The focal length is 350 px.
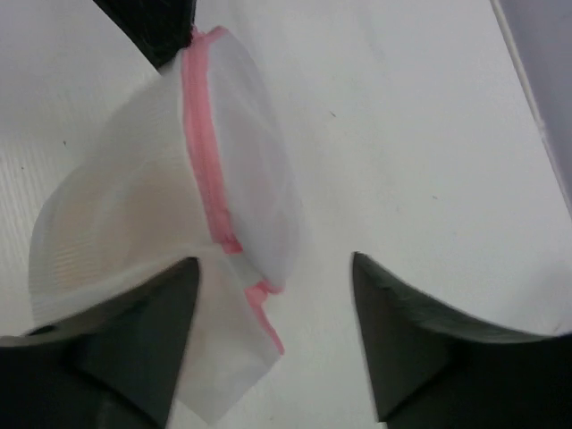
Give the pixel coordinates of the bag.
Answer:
[133,214]

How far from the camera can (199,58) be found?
182 millimetres

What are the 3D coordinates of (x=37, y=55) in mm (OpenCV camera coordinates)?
(-204, -132, 286)

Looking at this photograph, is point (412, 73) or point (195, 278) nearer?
point (195, 278)

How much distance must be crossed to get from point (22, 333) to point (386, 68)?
1.371ft

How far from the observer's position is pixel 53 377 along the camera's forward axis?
0.056m

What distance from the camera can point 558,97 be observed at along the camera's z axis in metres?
0.445

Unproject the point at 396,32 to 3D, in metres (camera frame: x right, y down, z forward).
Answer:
(0.125, -0.213, 0.404)

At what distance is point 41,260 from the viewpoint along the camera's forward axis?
266 mm

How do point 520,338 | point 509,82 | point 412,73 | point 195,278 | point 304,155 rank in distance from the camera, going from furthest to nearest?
1. point 509,82
2. point 412,73
3. point 304,155
4. point 195,278
5. point 520,338

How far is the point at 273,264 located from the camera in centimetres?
31.8

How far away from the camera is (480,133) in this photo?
0.421 m

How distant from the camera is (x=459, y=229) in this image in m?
0.391

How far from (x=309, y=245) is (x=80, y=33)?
10.71 inches

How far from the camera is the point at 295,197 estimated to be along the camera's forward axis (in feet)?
1.104

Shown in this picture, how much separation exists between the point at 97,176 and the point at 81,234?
48 millimetres

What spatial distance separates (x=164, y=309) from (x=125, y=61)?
0.925 ft

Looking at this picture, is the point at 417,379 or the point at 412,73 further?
the point at 412,73
